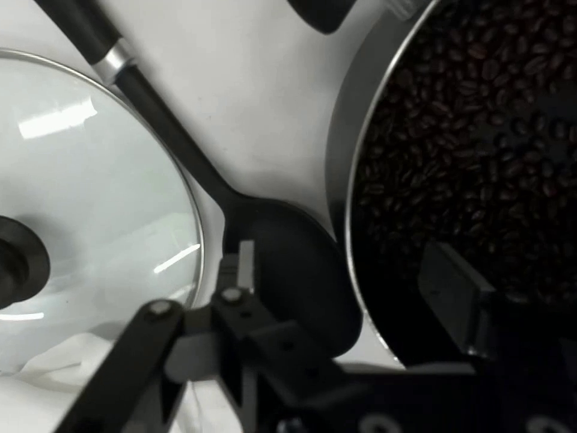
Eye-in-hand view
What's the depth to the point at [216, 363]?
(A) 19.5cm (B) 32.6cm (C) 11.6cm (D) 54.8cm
C
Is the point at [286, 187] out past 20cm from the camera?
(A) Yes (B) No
A
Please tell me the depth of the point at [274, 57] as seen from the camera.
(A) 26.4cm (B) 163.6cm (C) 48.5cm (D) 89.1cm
A
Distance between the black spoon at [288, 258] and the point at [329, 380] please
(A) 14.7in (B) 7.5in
B
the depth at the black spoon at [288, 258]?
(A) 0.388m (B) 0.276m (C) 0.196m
B
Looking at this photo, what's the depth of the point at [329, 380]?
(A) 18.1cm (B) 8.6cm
B
